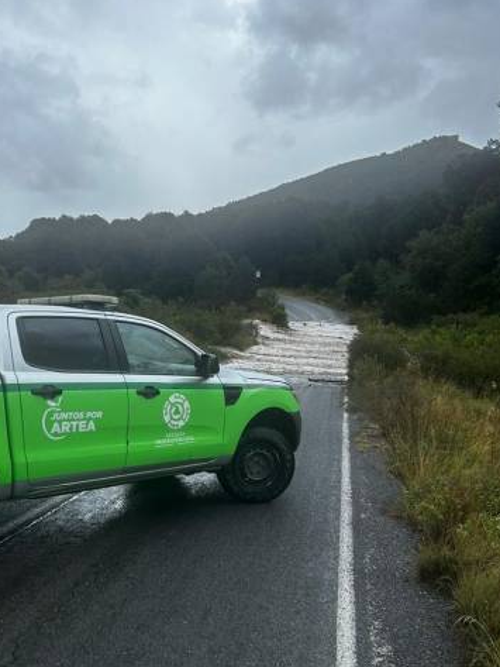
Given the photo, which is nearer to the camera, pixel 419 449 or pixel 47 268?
pixel 419 449

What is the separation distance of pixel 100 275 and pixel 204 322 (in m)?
46.8

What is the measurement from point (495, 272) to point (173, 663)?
52381 mm

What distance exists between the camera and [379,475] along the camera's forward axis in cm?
727

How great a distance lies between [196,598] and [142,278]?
73637 mm

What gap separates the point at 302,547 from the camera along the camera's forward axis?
15.6ft

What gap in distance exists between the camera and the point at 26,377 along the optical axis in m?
4.05

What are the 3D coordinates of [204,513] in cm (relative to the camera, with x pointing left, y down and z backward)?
(45, 179, -549)

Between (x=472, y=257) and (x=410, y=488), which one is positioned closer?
(x=410, y=488)

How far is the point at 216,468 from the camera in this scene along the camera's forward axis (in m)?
5.51

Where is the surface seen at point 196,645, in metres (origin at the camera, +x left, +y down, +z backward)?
(0.32, 1.84, -3.22)

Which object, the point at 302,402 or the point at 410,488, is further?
the point at 302,402

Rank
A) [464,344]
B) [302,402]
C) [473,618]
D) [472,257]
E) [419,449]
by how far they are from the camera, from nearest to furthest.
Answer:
[473,618], [419,449], [302,402], [464,344], [472,257]

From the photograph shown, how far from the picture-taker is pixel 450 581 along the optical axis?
417 centimetres

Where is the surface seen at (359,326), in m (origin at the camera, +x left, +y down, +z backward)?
(-8.59, -0.47, -45.48)

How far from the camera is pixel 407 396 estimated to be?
10530 millimetres

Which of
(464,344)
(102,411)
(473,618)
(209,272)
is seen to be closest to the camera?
(473,618)

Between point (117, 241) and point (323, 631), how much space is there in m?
80.3

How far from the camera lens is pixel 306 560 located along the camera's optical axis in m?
4.50

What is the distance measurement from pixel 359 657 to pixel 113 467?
2339 millimetres

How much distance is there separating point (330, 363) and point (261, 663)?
22511mm

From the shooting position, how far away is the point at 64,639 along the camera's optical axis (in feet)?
10.5

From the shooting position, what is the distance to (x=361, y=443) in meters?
9.17
